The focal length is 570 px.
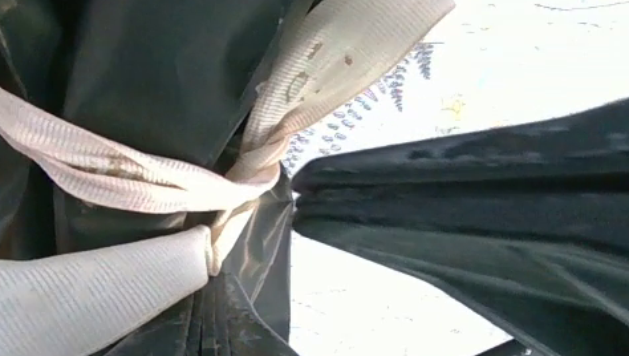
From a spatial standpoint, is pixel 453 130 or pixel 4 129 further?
pixel 453 130

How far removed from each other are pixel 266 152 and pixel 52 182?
4.8 cm

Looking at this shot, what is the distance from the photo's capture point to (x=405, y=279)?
29.6 cm

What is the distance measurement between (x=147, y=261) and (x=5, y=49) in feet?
0.152

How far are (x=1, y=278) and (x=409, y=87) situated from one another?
197mm

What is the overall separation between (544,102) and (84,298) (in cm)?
28.0

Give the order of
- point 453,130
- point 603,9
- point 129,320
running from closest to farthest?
point 129,320 → point 453,130 → point 603,9

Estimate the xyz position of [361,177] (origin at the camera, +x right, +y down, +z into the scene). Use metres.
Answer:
(0.007, 0.000, 0.092)

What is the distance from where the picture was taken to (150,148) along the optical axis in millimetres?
104

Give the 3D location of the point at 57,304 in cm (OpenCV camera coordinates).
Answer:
(-4.6, 2.3, 9.6)

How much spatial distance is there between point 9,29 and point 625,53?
34.9 cm

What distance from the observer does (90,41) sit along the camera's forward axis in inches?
3.58

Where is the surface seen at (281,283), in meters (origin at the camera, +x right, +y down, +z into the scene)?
(-0.011, 0.033, 0.176)

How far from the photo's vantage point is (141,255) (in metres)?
0.107

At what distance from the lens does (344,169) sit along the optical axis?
93 millimetres

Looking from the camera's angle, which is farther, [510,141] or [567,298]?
[567,298]

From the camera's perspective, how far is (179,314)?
10.4 centimetres

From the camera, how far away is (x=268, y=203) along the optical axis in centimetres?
14.9

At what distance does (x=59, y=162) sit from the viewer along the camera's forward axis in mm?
99

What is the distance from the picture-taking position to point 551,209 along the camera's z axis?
0.080 meters

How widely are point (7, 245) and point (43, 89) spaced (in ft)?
0.123

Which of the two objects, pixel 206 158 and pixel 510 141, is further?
pixel 206 158

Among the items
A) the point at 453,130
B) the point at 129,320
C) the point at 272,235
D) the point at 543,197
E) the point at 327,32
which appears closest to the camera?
the point at 543,197
